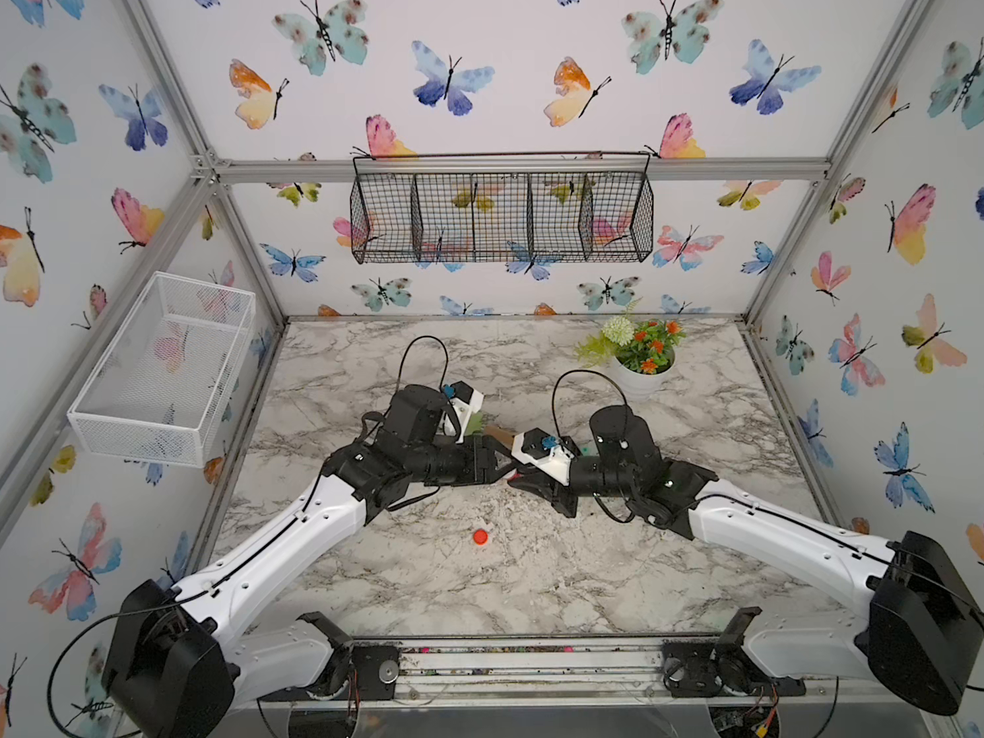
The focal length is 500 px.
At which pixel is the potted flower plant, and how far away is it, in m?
(638, 354), 0.995 m
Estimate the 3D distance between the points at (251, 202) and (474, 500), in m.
0.755
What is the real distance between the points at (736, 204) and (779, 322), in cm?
31.8
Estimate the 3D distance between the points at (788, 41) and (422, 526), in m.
1.022
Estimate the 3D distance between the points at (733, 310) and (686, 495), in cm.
84.5
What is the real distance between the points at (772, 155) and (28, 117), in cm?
117.0
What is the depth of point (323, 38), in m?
0.804
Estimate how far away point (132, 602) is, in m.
0.410
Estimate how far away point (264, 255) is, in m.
1.124
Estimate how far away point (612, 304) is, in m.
1.242
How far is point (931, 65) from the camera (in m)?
0.747
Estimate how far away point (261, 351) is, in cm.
121.7
